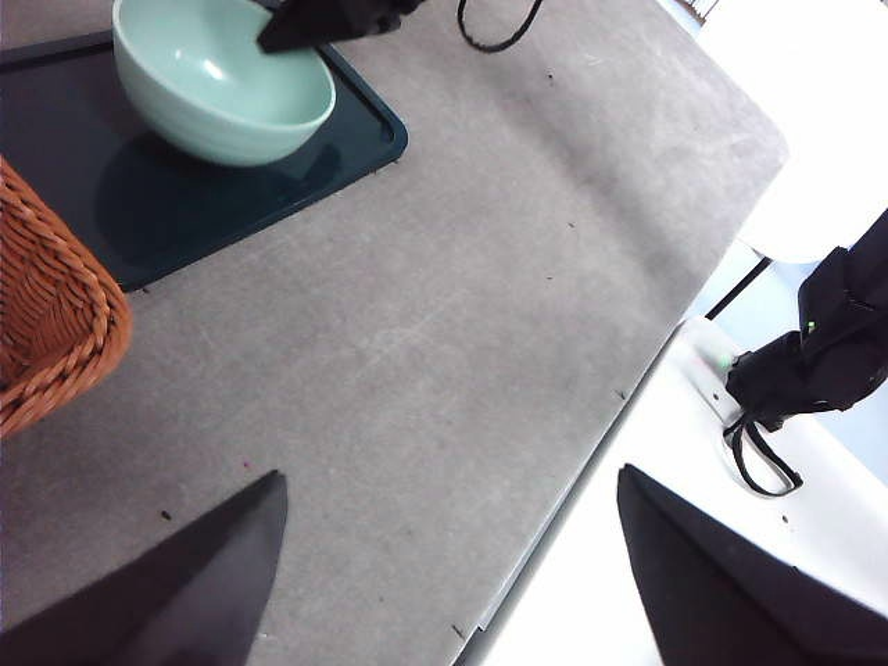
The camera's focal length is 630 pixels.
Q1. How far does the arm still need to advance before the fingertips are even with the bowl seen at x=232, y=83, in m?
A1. approx. 0.338m

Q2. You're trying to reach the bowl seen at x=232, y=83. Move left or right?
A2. left

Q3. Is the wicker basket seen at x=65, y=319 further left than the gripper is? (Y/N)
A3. Y

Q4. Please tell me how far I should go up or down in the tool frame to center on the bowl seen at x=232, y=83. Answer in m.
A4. up 0.079m

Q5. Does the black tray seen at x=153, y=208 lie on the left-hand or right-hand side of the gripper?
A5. left

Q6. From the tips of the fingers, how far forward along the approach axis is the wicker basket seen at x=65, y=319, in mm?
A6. approx. 152mm

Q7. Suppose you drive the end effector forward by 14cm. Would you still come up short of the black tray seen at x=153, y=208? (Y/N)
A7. Y

